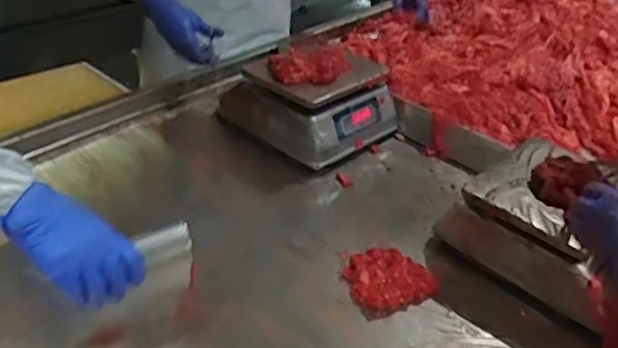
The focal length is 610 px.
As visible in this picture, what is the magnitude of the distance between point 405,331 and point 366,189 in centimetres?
32.2

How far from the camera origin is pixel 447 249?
2.969 feet

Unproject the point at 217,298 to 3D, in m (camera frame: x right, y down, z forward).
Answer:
(-0.122, 0.167, 0.822)

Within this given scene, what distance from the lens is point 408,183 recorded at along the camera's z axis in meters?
1.075

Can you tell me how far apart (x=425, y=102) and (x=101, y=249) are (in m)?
0.797

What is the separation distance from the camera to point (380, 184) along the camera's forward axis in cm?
106.4

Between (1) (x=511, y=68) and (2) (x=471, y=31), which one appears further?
(2) (x=471, y=31)

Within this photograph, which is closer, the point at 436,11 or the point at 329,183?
the point at 329,183

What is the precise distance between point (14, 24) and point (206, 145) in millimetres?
806

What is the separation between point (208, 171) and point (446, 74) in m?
0.581

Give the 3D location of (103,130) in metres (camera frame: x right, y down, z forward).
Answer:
(-0.387, -0.082, 1.153)

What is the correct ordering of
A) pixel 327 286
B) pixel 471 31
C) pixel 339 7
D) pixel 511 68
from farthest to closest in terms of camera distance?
pixel 339 7
pixel 471 31
pixel 511 68
pixel 327 286

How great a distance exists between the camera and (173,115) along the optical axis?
1189mm

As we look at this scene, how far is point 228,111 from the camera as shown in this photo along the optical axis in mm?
1180

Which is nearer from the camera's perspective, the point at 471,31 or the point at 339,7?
the point at 471,31

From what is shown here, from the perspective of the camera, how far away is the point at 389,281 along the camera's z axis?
32.50 inches

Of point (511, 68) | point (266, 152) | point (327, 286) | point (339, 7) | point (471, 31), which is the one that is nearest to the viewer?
point (327, 286)

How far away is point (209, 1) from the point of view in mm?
1285

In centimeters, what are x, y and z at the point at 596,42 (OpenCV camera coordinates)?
(62.8, -28.8, 134.1)

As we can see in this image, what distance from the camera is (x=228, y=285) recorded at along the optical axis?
83.7 centimetres

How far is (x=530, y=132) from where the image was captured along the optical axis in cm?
116.2

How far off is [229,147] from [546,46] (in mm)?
711

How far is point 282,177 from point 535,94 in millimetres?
551
